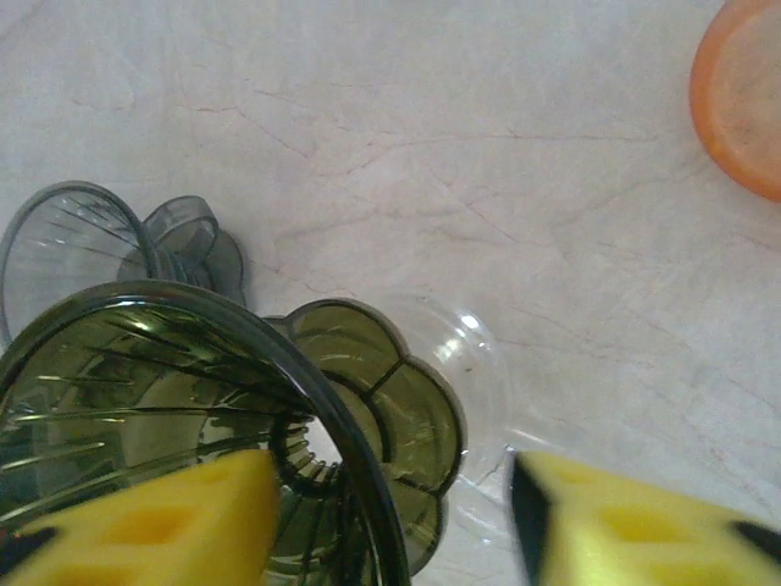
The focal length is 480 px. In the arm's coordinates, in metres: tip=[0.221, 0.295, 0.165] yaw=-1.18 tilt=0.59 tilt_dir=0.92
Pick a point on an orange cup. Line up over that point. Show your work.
Orange cup: pixel (745, 98)
Spot straight below the gripper: (392, 475)
Error right in the picture ≈ 0.108 m
Error up in the picture ≈ 0.119 m
Picture right, in the arm's axes = (cos(yaw), sin(yaw)) = (cos(-1.18), sin(-1.18)) = (0.381, -0.925)
Picture up, in the arm's axes = (-sin(yaw), cos(yaw)) = (0.925, 0.381)
Move = error right × picture right + error up × picture up = 0.108 × (0.381, -0.925) + 0.119 × (0.925, 0.381) = (0.151, -0.055) m
New position = tip + move = (0.221, 0.295) + (0.151, -0.055) = (0.372, 0.240) m
Distance to move = √(0.151² + (-0.055)²) = 0.161 m
Lined up to begin with (within 0.02 m)? 0.161 ≥ 0.02, so no
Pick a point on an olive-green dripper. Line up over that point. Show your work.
Olive-green dripper: pixel (158, 404)
Spot straight below the gripper: (392, 475)
Error right in the picture ≈ -0.070 m
Error up in the picture ≈ 0.007 m
Picture right, in the arm's axes = (cos(yaw), sin(yaw)) = (cos(-1.18), sin(-1.18)) = (0.381, -0.925)
Picture up, in the arm's axes = (-sin(yaw), cos(yaw)) = (0.925, 0.381)
Move = error right × picture right + error up × picture up = -0.070 × (0.381, -0.925) + 0.007 × (0.925, 0.381) = (-0.020, 0.067) m
New position = tip + move = (0.221, 0.295) + (-0.020, 0.067) = (0.201, 0.362) m
Distance to move = √((-0.020)² + 0.067²) = 0.070 m
Lined up to begin with (within 0.02 m)? 0.070 ≥ 0.02, so no
